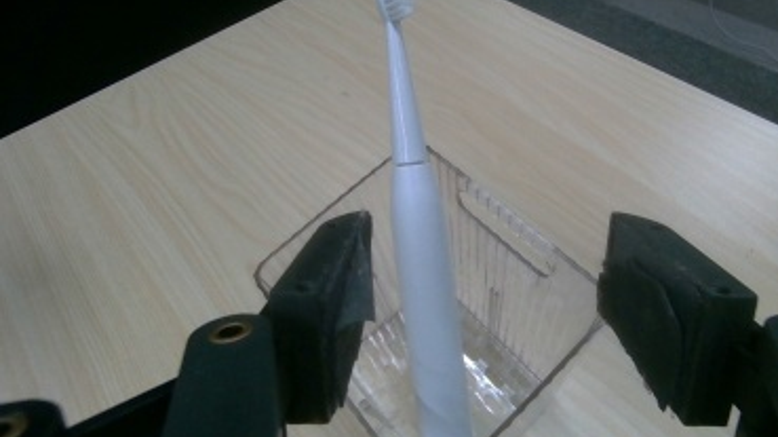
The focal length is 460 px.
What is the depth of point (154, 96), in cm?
43.3
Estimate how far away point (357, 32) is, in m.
0.467
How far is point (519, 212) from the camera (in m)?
0.322
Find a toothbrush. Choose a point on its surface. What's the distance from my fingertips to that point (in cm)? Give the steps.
Where the fingertips would meet: at (482, 239), depth ≈ 11.2 cm
Toothbrush: at (422, 245), depth ≈ 19.0 cm
Forward = object depth − fingertip depth = 19.0 − 11.2 = 7.8 cm
Right of the fingertips ≈ -1.9 cm
Down from the fingertips ≈ 0.7 cm
Straight-line distance = √(forward² + right² + down²) = √(7.8² + (-1.9)² + 0.7²) = 8.1 cm
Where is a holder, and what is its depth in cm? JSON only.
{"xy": [517, 277], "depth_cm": 20.2}
